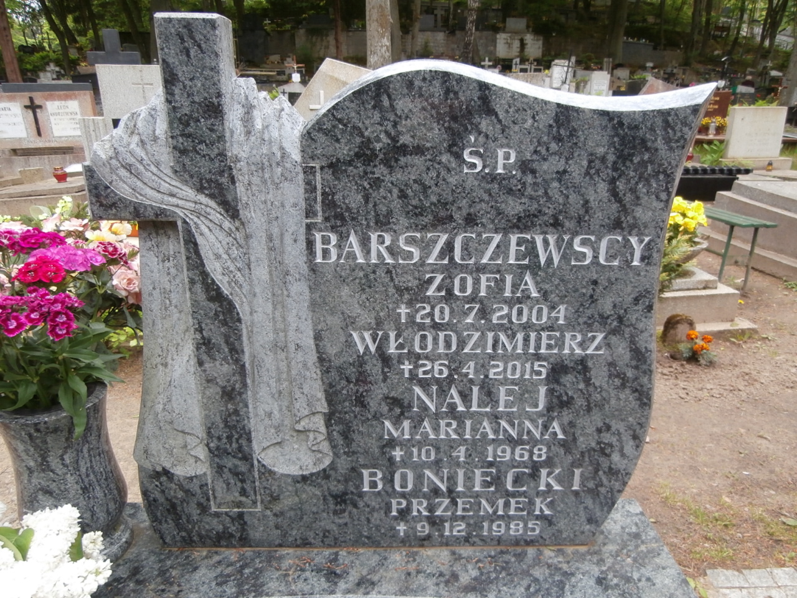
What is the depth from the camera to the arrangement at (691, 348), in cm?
260.0
